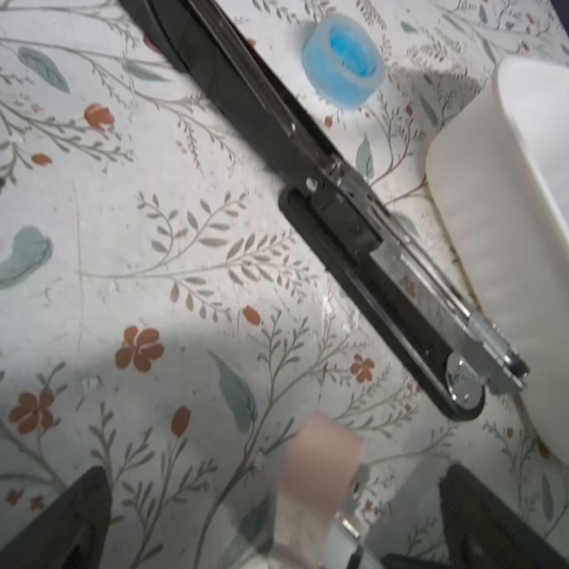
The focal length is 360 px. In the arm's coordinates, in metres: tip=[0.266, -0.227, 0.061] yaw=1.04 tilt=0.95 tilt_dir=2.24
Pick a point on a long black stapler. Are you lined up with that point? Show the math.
Long black stapler: pixel (317, 181)
Where the gripper would land, going straight down: (213, 476)
Error right in the picture ≈ 0.033 m
Error up in the picture ≈ 0.113 m
Picture right, in the arm's axes = (cos(yaw), sin(yaw)) = (cos(1.04), sin(1.04)) = (0.506, 0.862)
Picture up, in the arm's axes = (-sin(yaw), cos(yaw)) = (-0.862, 0.506)
Move = error right × picture right + error up × picture up = 0.033 × (0.506, 0.862) + 0.113 × (-0.862, 0.506) = (-0.081, 0.086) m
New position = tip + move = (0.266, -0.227) + (-0.081, 0.086) = (0.185, -0.141) m
Distance to move = √((-0.081)² + 0.086²) = 0.118 m
Lined up (within 0.02 m)? 0.118 ≥ 0.02, so no
